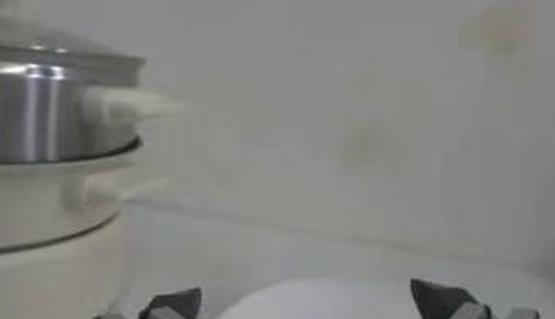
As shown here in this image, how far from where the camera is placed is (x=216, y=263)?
1.950ft

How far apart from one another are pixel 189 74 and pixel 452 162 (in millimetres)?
396

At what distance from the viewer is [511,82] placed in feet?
2.330

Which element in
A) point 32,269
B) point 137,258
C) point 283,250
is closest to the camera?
point 32,269

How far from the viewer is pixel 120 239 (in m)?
0.442

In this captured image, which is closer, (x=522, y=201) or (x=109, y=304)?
(x=109, y=304)

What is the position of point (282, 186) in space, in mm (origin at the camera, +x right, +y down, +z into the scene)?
(7, 39, 757)

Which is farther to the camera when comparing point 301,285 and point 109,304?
point 301,285

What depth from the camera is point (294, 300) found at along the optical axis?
1.586 feet

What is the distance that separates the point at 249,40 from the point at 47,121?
0.446 meters

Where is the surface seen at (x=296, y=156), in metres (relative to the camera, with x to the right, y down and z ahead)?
(0.028, -0.004, 0.751)

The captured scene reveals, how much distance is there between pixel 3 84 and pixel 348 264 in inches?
17.94

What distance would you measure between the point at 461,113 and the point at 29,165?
1.889 ft

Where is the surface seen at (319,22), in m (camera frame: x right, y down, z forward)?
(0.060, -0.191, 0.729)

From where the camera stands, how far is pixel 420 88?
2.376 feet

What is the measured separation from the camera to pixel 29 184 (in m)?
0.335

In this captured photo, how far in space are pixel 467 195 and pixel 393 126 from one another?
145 mm

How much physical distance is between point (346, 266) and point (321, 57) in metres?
0.293

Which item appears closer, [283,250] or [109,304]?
[109,304]

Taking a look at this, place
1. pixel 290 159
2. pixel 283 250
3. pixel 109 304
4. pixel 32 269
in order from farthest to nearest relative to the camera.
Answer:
pixel 290 159, pixel 283 250, pixel 109 304, pixel 32 269

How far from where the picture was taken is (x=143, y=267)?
55.6cm

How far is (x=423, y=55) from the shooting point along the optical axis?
0.719 m

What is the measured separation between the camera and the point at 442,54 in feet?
2.347
